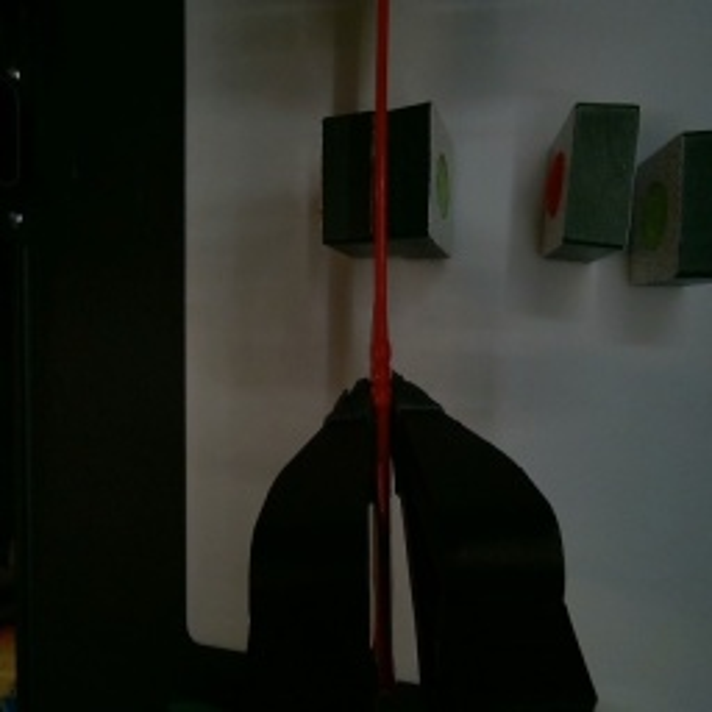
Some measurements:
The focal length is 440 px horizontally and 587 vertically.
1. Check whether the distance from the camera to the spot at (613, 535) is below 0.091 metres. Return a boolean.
False
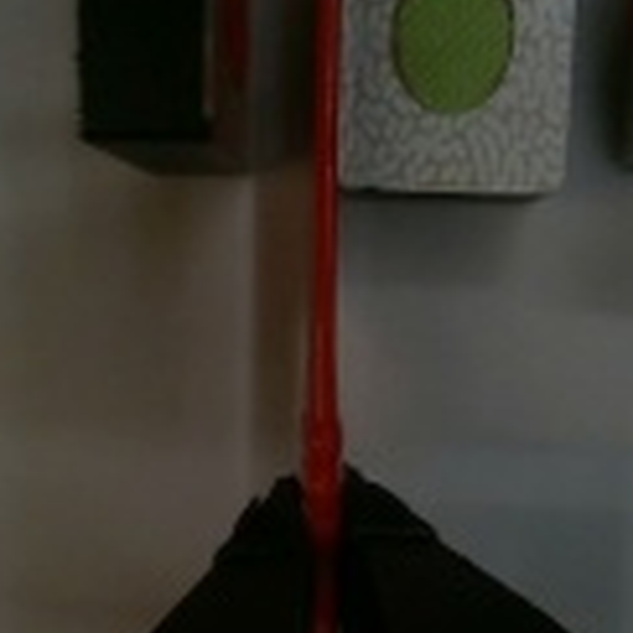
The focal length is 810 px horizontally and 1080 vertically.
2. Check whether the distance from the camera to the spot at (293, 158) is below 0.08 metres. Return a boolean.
False
